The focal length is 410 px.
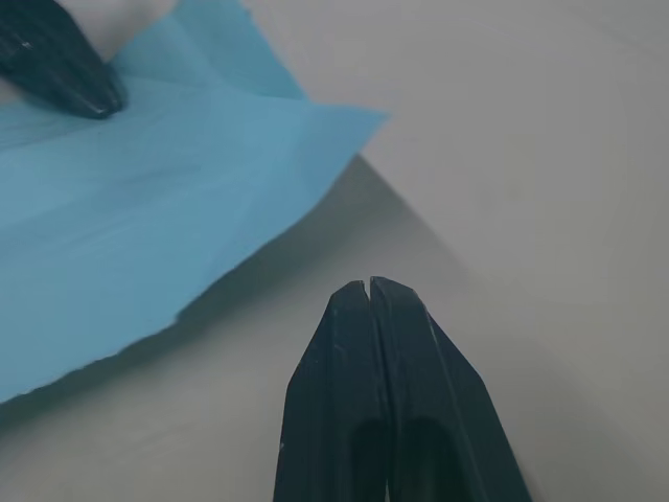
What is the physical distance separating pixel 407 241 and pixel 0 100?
0.17 meters

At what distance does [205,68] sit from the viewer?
160 millimetres

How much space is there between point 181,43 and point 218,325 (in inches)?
5.10

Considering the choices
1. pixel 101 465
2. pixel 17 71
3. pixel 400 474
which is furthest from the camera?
pixel 17 71

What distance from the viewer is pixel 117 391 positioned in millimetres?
90

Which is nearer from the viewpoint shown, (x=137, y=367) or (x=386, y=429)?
(x=386, y=429)

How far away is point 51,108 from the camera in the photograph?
0.15 meters

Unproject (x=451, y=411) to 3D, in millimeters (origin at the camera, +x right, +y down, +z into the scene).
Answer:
(17, 24, 59)

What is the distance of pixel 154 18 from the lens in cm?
17.9

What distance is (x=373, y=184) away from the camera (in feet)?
0.40

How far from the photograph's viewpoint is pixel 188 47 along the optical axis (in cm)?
16.5

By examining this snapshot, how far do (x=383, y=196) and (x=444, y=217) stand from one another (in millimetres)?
19

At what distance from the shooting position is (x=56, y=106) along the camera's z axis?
15.4cm

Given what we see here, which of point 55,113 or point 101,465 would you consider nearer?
point 101,465

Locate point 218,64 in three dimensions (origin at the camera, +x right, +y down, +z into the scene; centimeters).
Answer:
(-4.6, -7.2, 16.0)

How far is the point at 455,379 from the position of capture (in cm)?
6.3

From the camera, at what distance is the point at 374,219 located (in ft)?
0.38

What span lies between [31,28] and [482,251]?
0.18m

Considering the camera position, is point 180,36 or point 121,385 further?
point 180,36

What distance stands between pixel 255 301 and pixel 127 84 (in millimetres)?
117

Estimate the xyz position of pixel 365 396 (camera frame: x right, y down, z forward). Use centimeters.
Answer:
(0.5, 2.2, 6.1)

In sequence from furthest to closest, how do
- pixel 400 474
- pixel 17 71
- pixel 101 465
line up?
1. pixel 17 71
2. pixel 101 465
3. pixel 400 474
